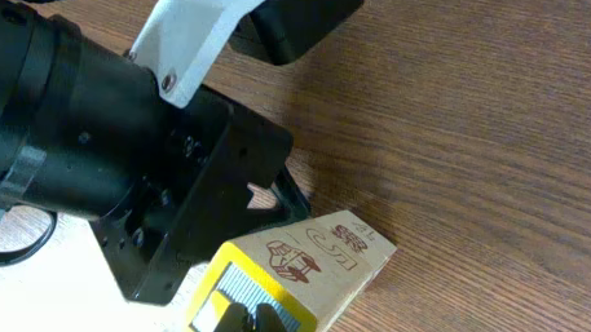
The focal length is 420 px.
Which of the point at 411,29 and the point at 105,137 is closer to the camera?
the point at 105,137

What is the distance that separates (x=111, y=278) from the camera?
27.4cm

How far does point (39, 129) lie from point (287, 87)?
144 millimetres

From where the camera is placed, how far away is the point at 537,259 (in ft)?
0.61

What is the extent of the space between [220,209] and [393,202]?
0.11 m

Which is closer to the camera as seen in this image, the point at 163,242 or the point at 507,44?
the point at 163,242

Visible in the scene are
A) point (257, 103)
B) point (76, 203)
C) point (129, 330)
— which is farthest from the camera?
point (129, 330)

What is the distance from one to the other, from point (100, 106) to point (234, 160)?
42mm

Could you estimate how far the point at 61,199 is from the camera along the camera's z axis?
0.12m

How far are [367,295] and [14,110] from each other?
0.567 feet

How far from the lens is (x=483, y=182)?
19.4 centimetres

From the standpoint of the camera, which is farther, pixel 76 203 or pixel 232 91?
pixel 232 91

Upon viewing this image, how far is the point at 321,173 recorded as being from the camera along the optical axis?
22.2 centimetres

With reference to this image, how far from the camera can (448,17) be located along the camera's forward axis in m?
0.20

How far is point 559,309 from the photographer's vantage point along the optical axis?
0.598ft

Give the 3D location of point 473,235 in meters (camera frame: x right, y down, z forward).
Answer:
(0.078, 0.031, 0.195)

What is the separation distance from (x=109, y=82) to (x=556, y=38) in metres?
0.18

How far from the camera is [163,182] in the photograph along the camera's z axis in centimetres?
12.5

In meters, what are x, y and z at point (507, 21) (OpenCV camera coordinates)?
(0.092, -0.063, 0.193)

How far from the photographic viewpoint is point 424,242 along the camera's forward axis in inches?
7.97

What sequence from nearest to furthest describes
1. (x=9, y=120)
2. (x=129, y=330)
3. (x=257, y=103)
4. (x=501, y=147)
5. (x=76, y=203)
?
(x=9, y=120) < (x=76, y=203) < (x=501, y=147) < (x=257, y=103) < (x=129, y=330)

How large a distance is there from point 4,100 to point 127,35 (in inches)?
7.71

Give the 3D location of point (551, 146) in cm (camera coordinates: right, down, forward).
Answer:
(10.5, -0.8, 18.6)
